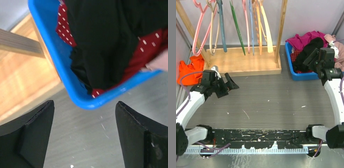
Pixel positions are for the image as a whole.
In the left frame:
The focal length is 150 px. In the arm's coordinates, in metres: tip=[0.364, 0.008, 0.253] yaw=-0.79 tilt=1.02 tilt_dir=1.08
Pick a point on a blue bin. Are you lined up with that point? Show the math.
Blue bin: at (48, 38)
Going straight down, the gripper lands at: (128, 100)
Gap right in the picture ≈ -0.135 m
Gap up in the picture ≈ 0.129 m
Picture right, in the arm's axes = (cos(yaw), sin(yaw)) = (cos(-0.79), sin(-0.79)) = (0.704, -0.710)
Picture up, in the arm's axes = (-sin(yaw), cos(yaw)) = (0.710, 0.704)
Move = gap right × picture right + gap up × picture up = -0.135 × (0.704, -0.710) + 0.129 × (0.710, 0.704) = (-0.003, 0.187) m
New position = tip + move = (0.364, 0.008) + (-0.003, 0.187) = (0.361, 0.195) m
Distance to move = √((-0.003)² + 0.187²) = 0.187 m
Lined up (within 0.02 m)? 0.187 ≥ 0.02, so no
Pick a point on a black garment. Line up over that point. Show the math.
Black garment: at (108, 38)
Going straight down, the gripper lands at: (128, 100)
Gap right in the picture ≈ 0.011 m (measured parallel to the ground, though from here the point appears left of the landing spot)
Gap up in the picture ≈ 0.082 m
Picture right, in the arm's axes = (cos(yaw), sin(yaw)) = (cos(-0.79), sin(-0.79)) = (0.704, -0.710)
Picture up, in the arm's axes = (-sin(yaw), cos(yaw)) = (0.710, 0.704)
Move = gap right × picture right + gap up × picture up = 0.011 × (0.704, -0.710) + 0.082 × (0.710, 0.704) = (0.066, 0.050) m
New position = tip + move = (0.364, 0.008) + (0.066, 0.050) = (0.430, 0.058) m
Distance to move = √(0.066² + 0.050²) = 0.083 m
Lined up already (within 0.02 m)? 0.083 ≥ 0.02, so no
